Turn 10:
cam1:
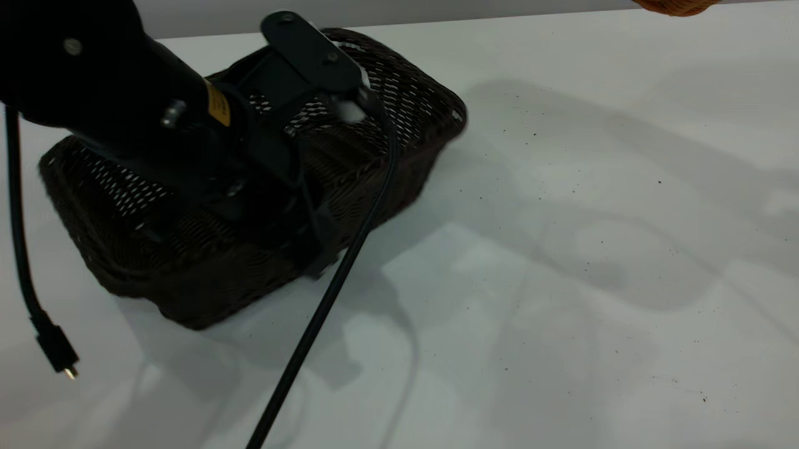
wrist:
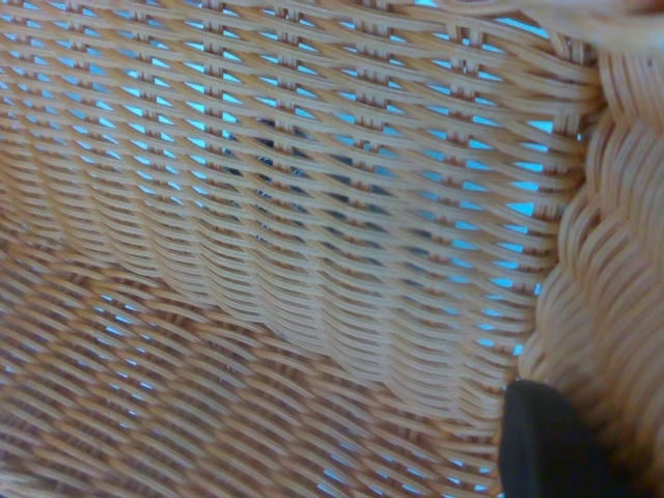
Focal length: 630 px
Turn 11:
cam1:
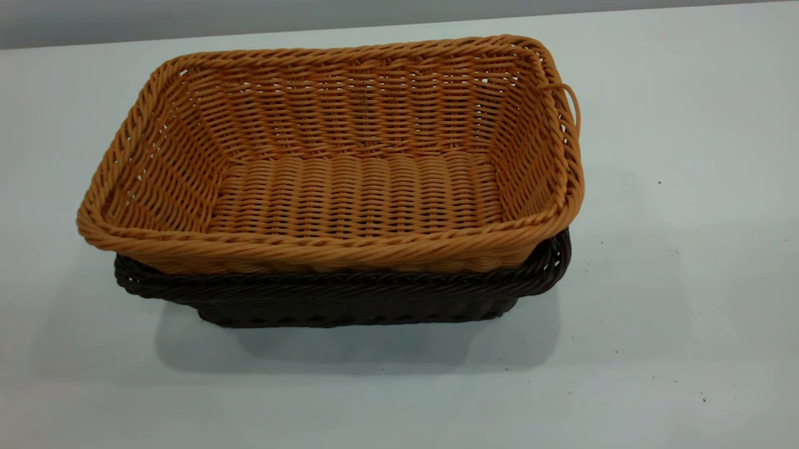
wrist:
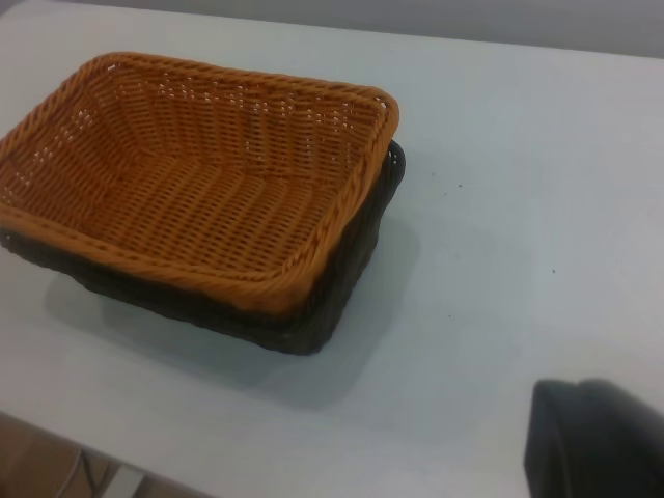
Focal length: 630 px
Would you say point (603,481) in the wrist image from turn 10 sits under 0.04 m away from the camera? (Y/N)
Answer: N.
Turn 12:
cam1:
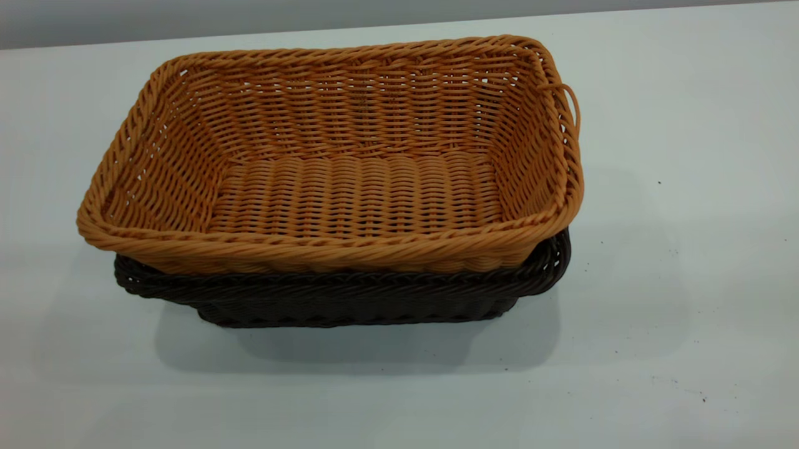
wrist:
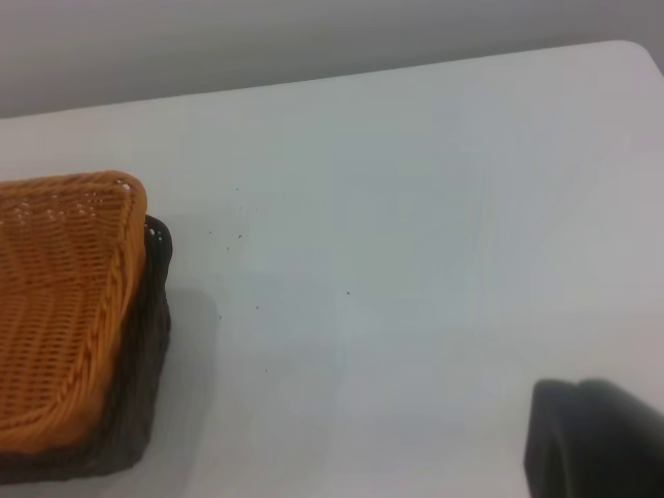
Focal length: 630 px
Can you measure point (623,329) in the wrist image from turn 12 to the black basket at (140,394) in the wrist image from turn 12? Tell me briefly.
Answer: About 0.316 m apart.
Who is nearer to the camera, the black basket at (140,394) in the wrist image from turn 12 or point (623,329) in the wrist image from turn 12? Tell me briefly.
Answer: The nearer one is the black basket at (140,394) in the wrist image from turn 12.
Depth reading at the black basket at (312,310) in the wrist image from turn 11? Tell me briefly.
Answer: Its depth is about 0.384 m.
